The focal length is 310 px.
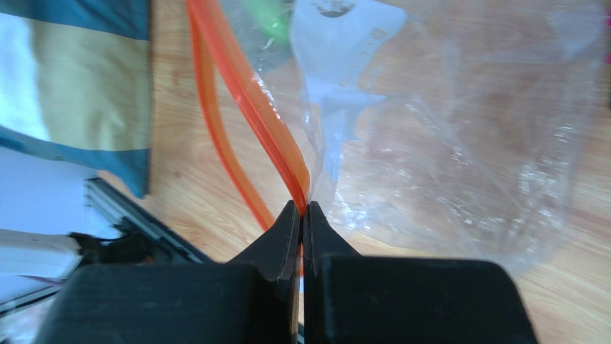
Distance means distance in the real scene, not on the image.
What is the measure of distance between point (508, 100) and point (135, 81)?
0.550m

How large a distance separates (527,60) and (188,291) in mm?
293

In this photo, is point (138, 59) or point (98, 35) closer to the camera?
point (98, 35)

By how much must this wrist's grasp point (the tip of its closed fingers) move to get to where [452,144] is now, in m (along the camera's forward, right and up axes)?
(0.127, 0.137, 0.041)

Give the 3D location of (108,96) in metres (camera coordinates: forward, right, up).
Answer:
(0.509, -0.322, 0.124)

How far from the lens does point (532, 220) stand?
248 mm

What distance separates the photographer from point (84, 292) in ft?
0.107

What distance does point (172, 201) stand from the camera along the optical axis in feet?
1.880

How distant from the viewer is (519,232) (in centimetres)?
25.5

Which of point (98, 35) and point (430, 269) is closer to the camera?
point (430, 269)

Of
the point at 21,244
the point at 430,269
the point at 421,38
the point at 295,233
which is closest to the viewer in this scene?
the point at 430,269

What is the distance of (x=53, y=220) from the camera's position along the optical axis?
2.602ft

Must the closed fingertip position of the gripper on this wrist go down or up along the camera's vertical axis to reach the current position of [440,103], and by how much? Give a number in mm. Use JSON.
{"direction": "up", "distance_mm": 78}

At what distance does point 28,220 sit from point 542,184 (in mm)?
1007

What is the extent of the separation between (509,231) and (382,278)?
0.934ft

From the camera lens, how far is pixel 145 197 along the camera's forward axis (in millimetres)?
631

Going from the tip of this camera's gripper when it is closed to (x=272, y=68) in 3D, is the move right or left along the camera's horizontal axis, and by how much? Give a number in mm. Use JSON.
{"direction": "left", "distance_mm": 36}

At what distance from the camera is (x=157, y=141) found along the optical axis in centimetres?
57.3

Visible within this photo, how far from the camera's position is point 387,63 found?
30.0cm

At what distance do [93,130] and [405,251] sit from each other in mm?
524

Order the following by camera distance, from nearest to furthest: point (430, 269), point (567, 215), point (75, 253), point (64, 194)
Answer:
point (430, 269), point (567, 215), point (75, 253), point (64, 194)

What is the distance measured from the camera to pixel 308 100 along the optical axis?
1.178 feet

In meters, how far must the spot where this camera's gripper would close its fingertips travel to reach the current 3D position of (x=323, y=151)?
0.211

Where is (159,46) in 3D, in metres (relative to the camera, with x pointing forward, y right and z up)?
(0.528, -0.245, 0.216)

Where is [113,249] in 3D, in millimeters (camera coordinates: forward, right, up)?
(593, -365, -153)

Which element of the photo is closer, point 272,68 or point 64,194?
point 272,68

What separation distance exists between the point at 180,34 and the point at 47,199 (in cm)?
60.0
